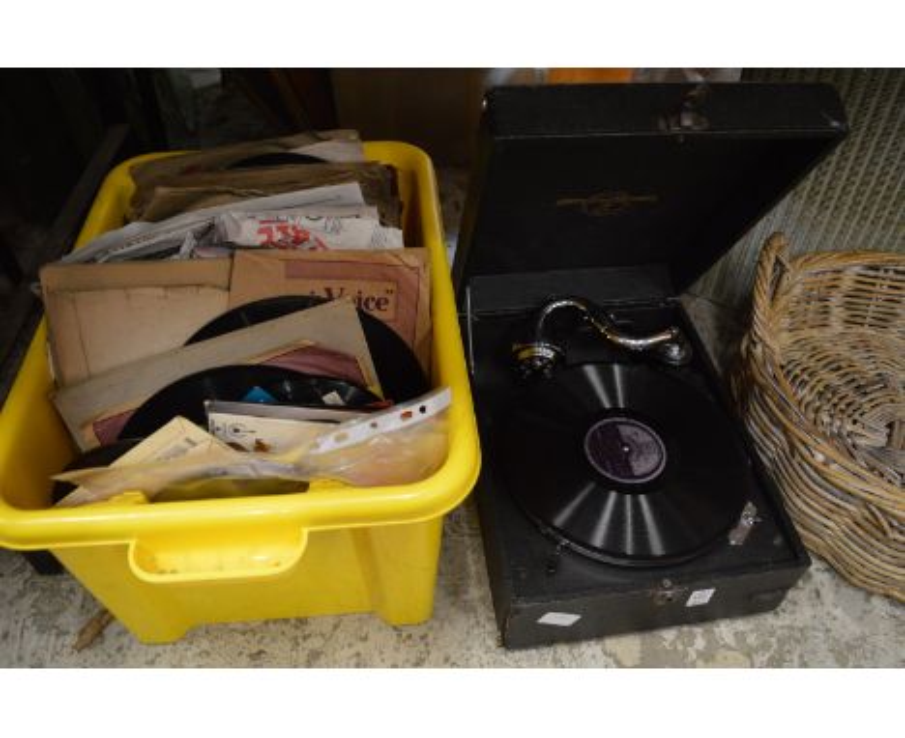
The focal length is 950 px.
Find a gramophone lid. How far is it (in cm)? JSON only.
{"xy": [637, 172], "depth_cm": 93.8}
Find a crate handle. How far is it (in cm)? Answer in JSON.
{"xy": [215, 555], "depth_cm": 75.5}
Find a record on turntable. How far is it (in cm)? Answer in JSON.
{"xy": [623, 464], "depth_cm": 98.4}
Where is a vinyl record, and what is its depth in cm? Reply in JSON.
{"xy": [240, 391], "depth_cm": 83.9}
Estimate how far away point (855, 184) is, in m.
1.115
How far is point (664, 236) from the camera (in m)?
1.084
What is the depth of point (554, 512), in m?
0.940
